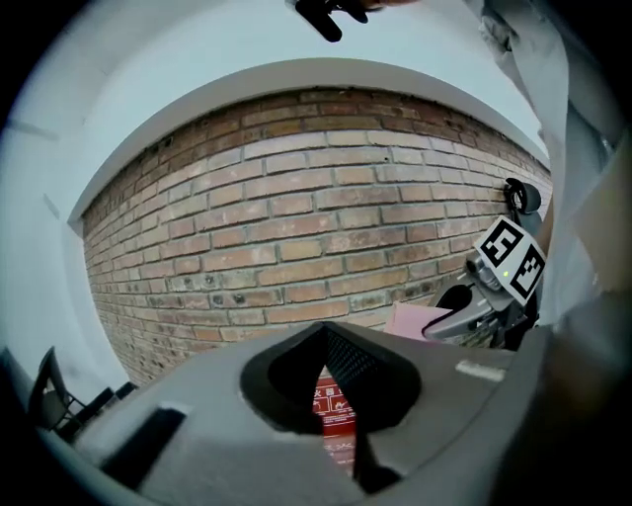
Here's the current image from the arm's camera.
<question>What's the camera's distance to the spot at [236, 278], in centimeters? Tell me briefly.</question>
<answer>Roughly 38.7 centimetres.</answer>
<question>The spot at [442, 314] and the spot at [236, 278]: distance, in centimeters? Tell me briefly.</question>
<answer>About 46.6 centimetres.</answer>
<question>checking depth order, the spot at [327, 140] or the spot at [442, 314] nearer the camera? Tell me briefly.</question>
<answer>The closer one is the spot at [442, 314].</answer>
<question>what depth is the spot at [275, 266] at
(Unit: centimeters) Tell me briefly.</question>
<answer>The depth is 39.1 centimetres.</answer>
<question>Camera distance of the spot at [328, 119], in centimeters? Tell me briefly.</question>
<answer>Somewhere near 35.3 centimetres.</answer>
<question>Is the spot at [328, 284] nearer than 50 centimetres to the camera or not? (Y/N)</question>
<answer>Y.</answer>
